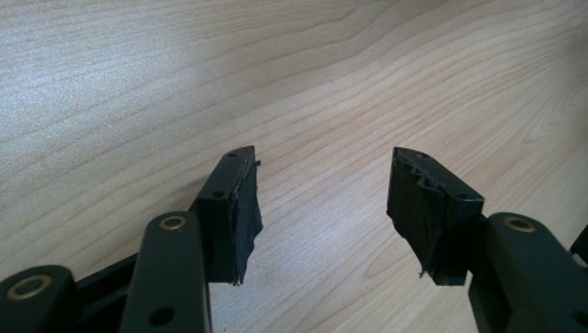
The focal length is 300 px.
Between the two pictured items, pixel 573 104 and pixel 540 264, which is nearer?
pixel 540 264

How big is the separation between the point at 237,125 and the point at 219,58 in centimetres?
2.7

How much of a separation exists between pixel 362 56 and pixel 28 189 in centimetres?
14.9

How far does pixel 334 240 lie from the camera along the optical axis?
0.150 metres

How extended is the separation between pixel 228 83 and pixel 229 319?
0.097 meters

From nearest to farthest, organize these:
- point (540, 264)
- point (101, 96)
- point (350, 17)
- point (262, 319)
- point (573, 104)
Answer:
1. point (540, 264)
2. point (101, 96)
3. point (262, 319)
4. point (350, 17)
5. point (573, 104)

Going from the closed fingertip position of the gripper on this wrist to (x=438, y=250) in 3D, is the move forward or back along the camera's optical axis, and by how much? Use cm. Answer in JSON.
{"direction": "back", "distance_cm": 3.3}

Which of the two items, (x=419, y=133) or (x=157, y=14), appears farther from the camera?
(x=419, y=133)

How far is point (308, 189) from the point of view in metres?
0.142

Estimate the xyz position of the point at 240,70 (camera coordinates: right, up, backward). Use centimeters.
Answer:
(-2.2, 4.0, -12.5)

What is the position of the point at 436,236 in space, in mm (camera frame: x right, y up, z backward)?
(37, -18, -78)

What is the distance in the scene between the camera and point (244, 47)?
0.126 metres

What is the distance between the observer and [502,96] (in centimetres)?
22.4

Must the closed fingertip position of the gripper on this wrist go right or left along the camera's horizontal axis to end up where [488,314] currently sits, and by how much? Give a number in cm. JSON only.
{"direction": "right", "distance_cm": 3.3}

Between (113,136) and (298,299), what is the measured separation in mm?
104

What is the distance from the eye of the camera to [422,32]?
0.180 m

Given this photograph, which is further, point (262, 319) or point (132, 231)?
point (262, 319)

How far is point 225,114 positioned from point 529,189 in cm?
25.7

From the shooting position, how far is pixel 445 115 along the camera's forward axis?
0.191 metres

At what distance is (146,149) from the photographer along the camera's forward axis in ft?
0.356

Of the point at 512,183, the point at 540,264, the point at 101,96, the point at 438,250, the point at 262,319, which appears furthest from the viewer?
the point at 512,183

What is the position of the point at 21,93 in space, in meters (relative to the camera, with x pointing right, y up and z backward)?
(-0.083, 0.022, -0.091)

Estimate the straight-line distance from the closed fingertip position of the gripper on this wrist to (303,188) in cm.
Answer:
3.1

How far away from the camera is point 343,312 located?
15.3cm

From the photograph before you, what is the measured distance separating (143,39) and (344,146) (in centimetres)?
9.8

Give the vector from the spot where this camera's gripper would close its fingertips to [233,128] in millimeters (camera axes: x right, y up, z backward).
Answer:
(-35, 18, -12)

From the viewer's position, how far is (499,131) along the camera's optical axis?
223 mm
